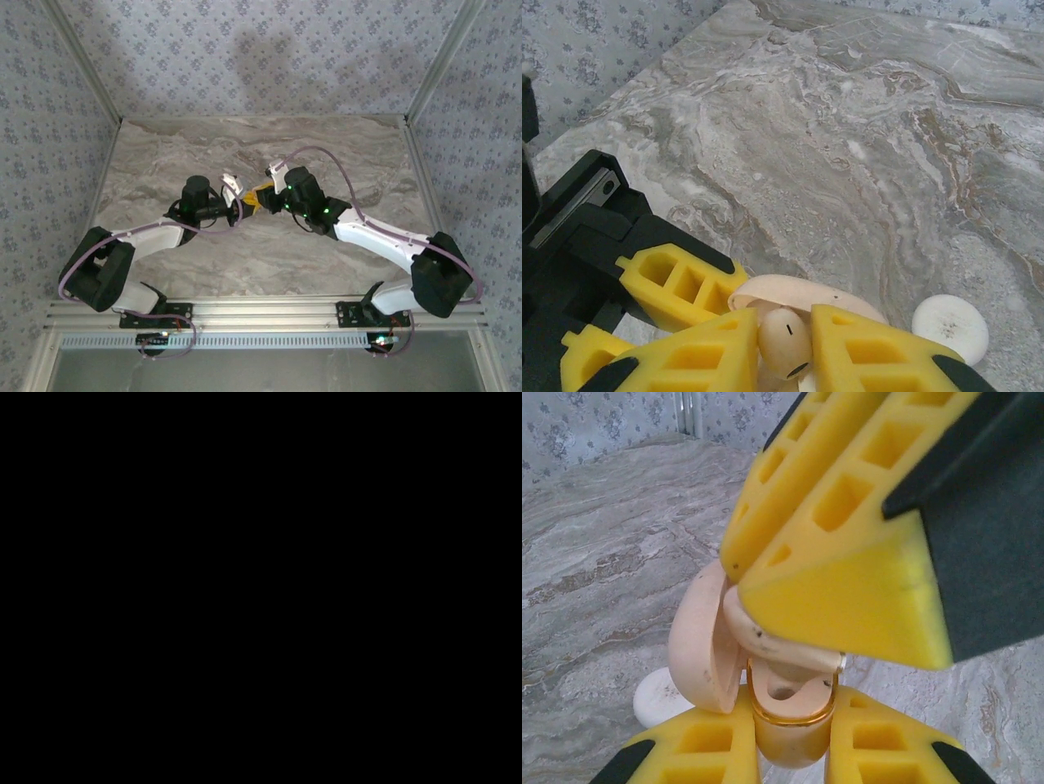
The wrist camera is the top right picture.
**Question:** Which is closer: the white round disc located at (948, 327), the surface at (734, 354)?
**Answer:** The surface at (734, 354)

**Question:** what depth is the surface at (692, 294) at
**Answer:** 4.8 in

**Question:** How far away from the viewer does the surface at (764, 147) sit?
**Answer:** 15.7 in

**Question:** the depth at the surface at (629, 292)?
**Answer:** 4.4 in

